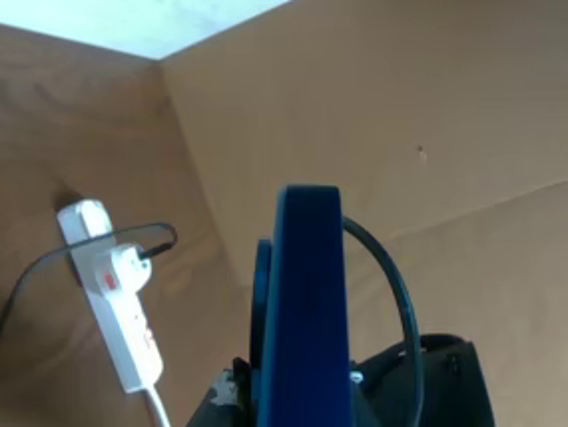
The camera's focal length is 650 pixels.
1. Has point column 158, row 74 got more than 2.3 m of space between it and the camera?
nope
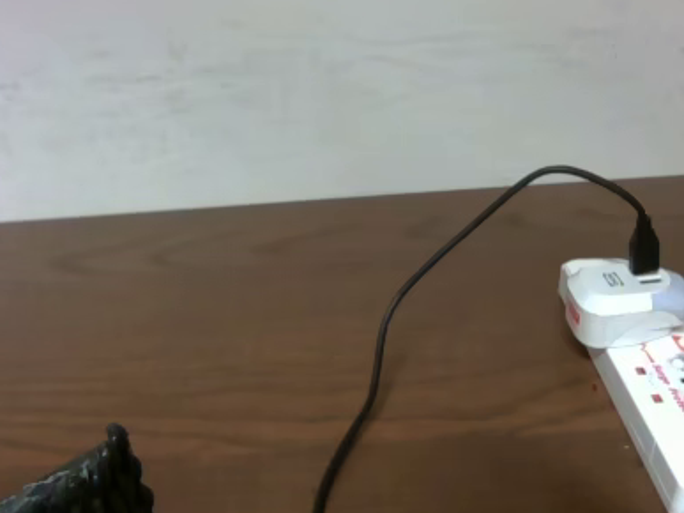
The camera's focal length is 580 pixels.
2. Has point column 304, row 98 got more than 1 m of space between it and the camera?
nope
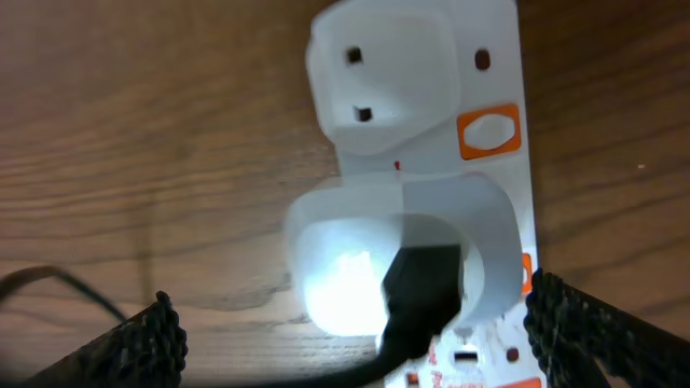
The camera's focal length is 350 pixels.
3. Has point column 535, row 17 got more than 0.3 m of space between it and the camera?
nope
